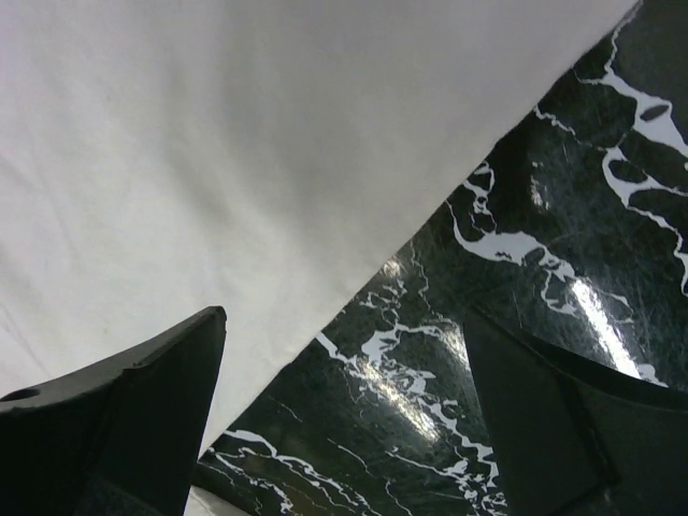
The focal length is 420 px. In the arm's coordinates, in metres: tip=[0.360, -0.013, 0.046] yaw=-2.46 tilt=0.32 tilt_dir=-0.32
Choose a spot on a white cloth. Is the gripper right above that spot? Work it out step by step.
White cloth: pixel (238, 155)
Where the gripper would land: (360, 256)
Offset right in the image ≈ -0.047 m
Offset up in the image ≈ 0.043 m
Image right, in the arm's axes = (cos(yaw), sin(yaw)) = (cos(-2.46), sin(-2.46)) = (-0.777, -0.630)
Image up, in the arm's axes = (-sin(yaw), cos(yaw)) = (0.630, -0.777)
Move = offset right × image right + offset up × image up = -0.047 × (-0.777, -0.630) + 0.043 × (0.630, -0.777) = (0.064, -0.004) m
Target = tip + move = (0.360, -0.013) + (0.064, -0.004) = (0.424, -0.017) m
Length of the move = √(0.064² + (-0.004)²) = 0.064 m
Lined up (within 0.02 m)? 0.064 ≥ 0.02, so no
